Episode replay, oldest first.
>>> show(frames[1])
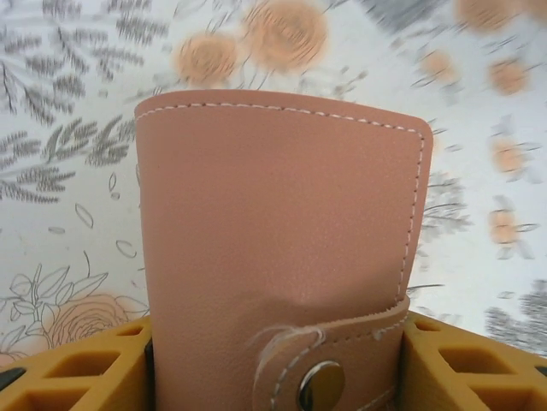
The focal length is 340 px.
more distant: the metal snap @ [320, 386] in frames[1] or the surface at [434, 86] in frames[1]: the surface at [434, 86] in frames[1]
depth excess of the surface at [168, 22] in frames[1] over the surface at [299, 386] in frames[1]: 106 millimeters
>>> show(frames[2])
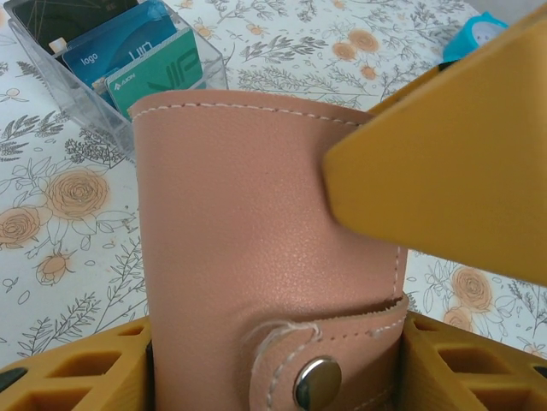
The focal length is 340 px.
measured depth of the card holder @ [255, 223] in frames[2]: 66 millimeters
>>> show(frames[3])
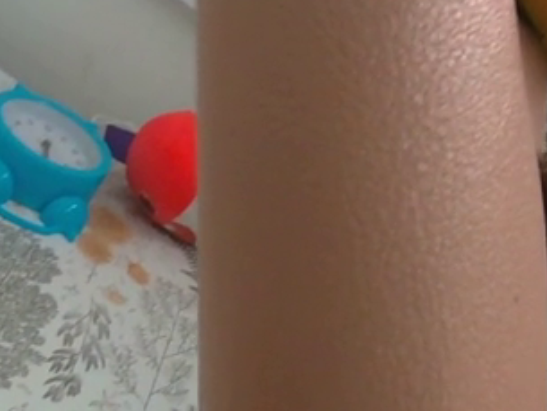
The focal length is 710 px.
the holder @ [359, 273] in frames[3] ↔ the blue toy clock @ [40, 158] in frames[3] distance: 479 millimeters
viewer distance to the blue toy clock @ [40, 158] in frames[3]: 499 millimeters
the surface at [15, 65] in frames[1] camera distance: 161 millimeters
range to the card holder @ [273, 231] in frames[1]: 64 millimeters
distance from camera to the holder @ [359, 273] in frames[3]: 55 millimeters
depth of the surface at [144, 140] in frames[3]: 574 millimeters
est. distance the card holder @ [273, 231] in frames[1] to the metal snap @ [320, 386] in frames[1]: 30 millimeters
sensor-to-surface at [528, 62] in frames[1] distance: 174 millimeters
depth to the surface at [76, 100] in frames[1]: 161 millimeters
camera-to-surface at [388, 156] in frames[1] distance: 69 millimeters
